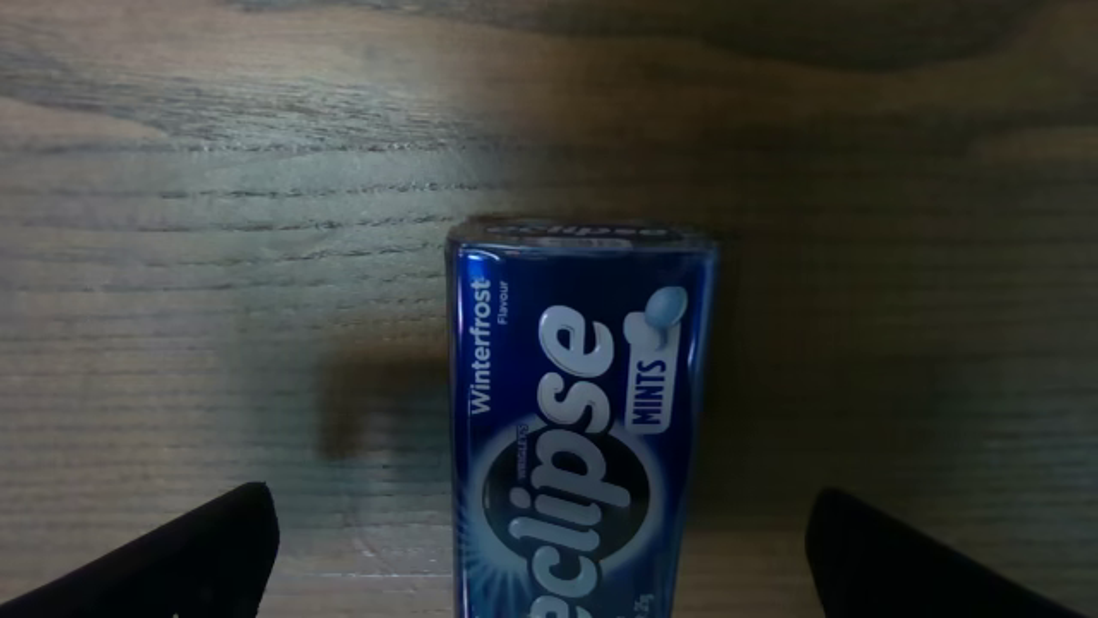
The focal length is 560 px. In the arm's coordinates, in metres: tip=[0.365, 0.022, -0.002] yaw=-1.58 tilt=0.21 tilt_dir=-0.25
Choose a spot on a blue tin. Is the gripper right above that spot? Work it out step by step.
Blue tin: at (584, 428)
Where the gripper would land: (547, 486)
Gap right in the image ≈ 0.005 m
Gap up in the image ≈ 0.016 m
Image right, in the arm's axes = (cos(yaw), sin(yaw)) = (cos(-1.58), sin(-1.58)) = (-0.009, -1.000)
Image up, in the arm's axes = (-sin(yaw), cos(yaw)) = (1.000, -0.009)
Move = gap right × image right + gap up × image up = 0.005 × (-0.009, -1.000) + 0.016 × (1.000, -0.009) = (0.016, -0.005) m
Goal = tip + move = (0.365, 0.022) + (0.016, -0.005) = (0.381, 0.017) m
Length of the move = √(0.016² + (-0.005)²) = 0.017 m
Lined up (within 0.02 m)? 0.017 < 0.02, so yes
